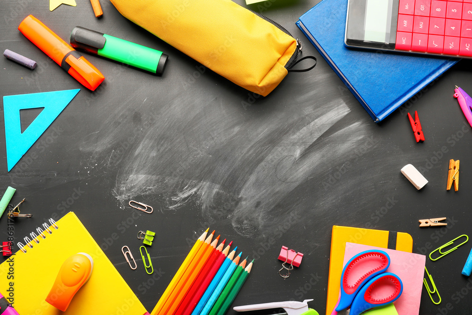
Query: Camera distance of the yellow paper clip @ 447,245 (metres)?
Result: 0.466 metres
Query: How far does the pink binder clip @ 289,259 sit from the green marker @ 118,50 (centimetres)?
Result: 31.2 centimetres
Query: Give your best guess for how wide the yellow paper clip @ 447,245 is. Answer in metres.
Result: 0.012 metres
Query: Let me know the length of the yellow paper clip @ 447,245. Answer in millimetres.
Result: 52 millimetres
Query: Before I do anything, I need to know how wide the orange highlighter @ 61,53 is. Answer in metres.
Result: 0.024 metres
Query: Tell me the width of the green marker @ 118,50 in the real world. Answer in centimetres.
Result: 2.4 centimetres
